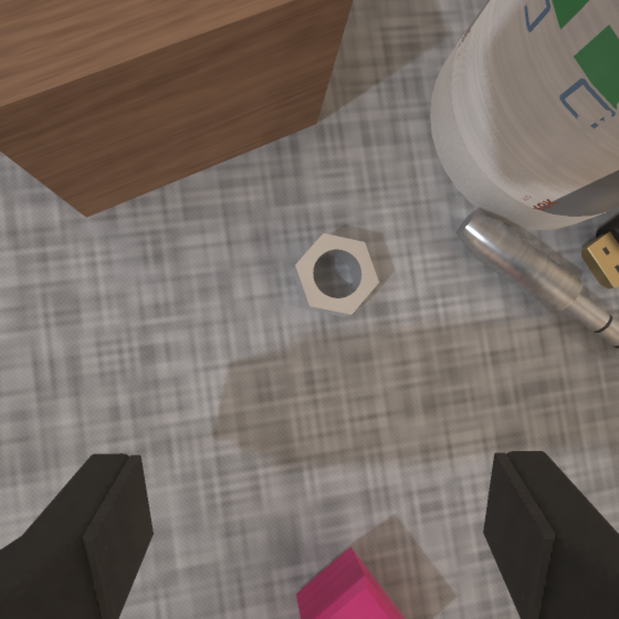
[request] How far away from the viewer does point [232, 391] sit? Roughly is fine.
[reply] 124 millimetres
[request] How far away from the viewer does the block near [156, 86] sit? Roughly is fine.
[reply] 83 millimetres
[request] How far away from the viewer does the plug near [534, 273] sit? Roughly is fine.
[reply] 126 millimetres
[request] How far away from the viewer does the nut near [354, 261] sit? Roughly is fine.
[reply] 124 millimetres
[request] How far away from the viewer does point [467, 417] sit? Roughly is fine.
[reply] 132 millimetres
